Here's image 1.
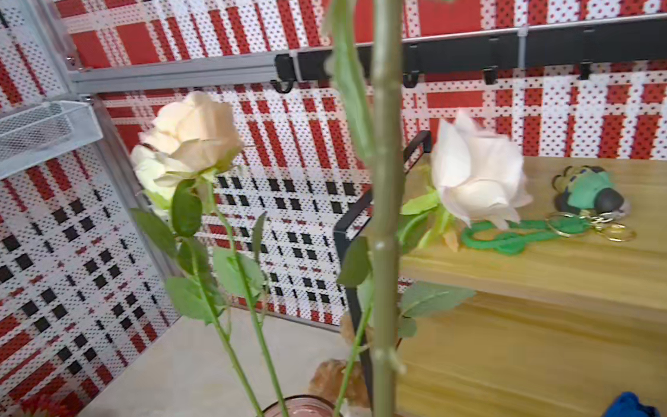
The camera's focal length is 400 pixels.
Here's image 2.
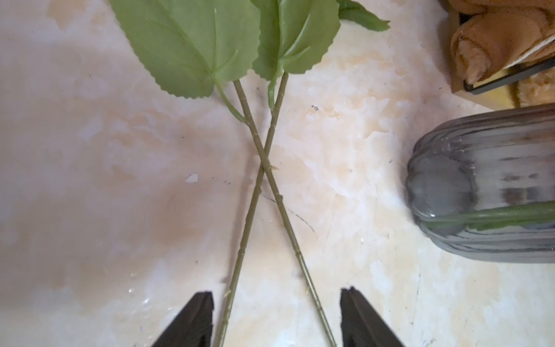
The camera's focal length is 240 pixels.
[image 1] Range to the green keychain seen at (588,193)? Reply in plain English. Estimated at 28.8 cm.
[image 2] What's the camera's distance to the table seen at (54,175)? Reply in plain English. I'd estimate 12.2 cm.
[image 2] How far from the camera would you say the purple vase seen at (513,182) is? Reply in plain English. Its depth is about 14.0 cm.
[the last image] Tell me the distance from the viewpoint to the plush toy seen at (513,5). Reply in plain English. It's 19.7 cm away.
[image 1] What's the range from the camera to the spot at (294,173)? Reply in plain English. Its depth is about 64.7 cm.
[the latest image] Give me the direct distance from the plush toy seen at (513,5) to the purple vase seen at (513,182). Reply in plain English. approx 15.7 cm
